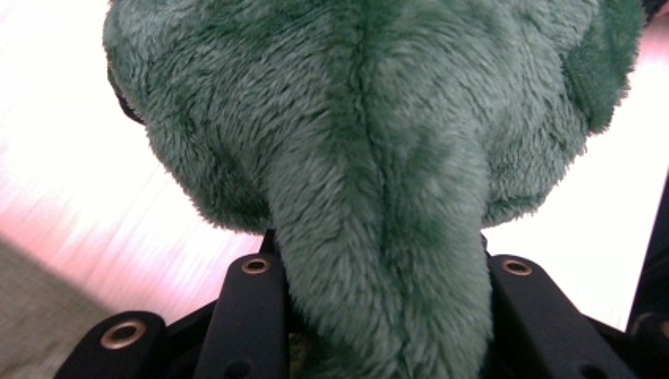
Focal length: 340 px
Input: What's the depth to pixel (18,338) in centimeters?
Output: The depth is 23.6 cm.
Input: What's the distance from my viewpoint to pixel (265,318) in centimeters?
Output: It's roughly 5.9 cm from the lens.
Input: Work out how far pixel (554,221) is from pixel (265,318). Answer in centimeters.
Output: Roughly 28.0 cm in a straight line.
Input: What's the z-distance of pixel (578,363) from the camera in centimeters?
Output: Approximately 4.8 cm.
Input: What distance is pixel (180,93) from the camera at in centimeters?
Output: I'd estimate 6.9 cm.
